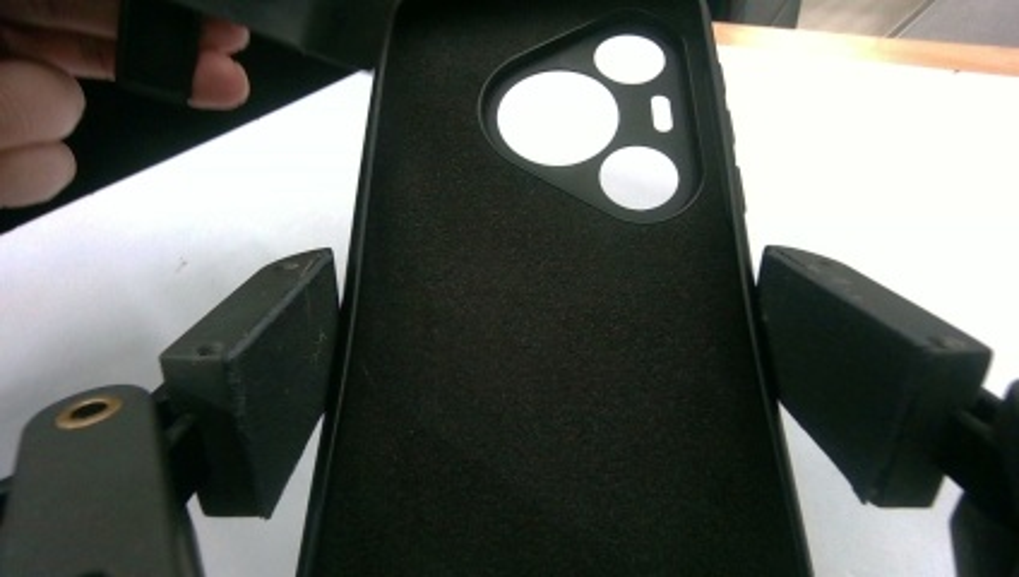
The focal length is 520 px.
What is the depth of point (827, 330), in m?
0.07
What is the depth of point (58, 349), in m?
0.24
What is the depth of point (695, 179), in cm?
10.0
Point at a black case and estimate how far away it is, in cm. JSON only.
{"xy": [553, 443], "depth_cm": 8.1}
